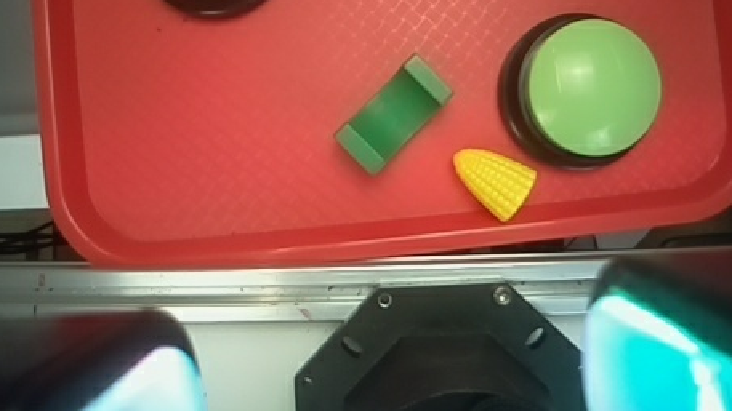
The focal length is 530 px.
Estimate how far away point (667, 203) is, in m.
0.294
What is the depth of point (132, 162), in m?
0.296
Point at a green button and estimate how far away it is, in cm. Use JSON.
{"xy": [595, 88], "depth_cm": 26.9}
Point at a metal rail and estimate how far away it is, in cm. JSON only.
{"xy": [394, 280], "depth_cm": 28.3}
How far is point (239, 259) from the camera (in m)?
0.286
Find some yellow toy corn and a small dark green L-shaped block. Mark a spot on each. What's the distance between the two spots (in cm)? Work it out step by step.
Yellow toy corn: at (495, 183), depth ≈ 28.0 cm
Small dark green L-shaped block: at (393, 114), depth ≈ 28.6 cm
Offset across the image ≈ 6.6 cm
Depth offset = 28.6 − 28.0 = 0.6 cm
Total distance = √(offset across the image² + depth offset²) = √(6.6² + 0.6²) = 6.6 cm
